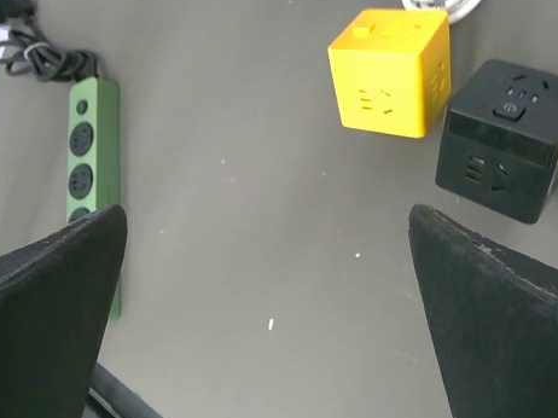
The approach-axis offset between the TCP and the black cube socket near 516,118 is 3.2 inches.
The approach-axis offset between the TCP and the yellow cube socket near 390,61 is 5.4 inches.
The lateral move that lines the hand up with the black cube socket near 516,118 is 4.8 inches right.
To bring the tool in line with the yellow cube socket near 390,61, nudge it right.
